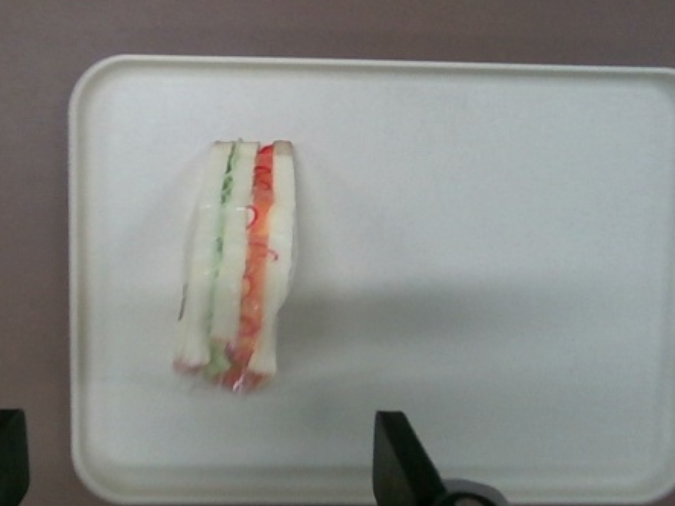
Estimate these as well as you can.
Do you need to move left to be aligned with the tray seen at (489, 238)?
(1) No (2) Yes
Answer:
1
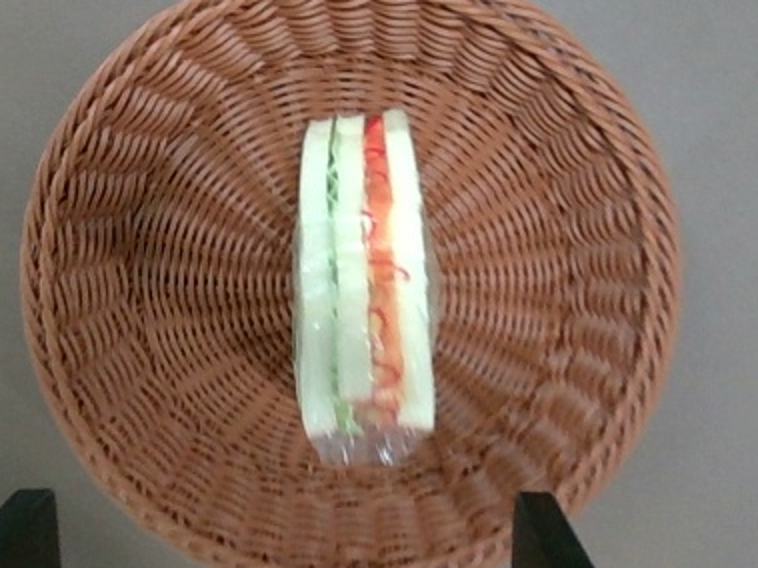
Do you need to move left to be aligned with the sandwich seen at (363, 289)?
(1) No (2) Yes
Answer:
1
